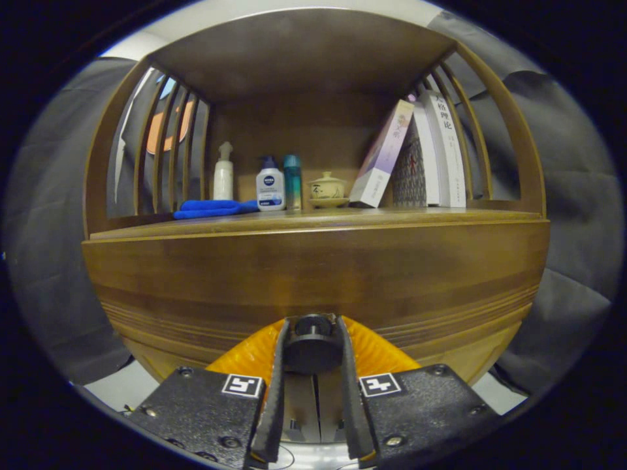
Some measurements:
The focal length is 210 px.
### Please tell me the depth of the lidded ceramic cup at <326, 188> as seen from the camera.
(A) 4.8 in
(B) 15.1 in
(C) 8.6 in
B

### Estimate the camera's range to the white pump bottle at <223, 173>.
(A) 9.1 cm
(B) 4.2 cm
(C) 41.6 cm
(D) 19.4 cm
C

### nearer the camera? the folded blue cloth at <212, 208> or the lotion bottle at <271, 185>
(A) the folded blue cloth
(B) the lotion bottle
A

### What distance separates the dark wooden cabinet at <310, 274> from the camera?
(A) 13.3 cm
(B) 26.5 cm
A

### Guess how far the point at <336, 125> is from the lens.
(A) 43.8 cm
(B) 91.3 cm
A

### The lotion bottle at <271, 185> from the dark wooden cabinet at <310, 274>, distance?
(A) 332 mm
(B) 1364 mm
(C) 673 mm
A

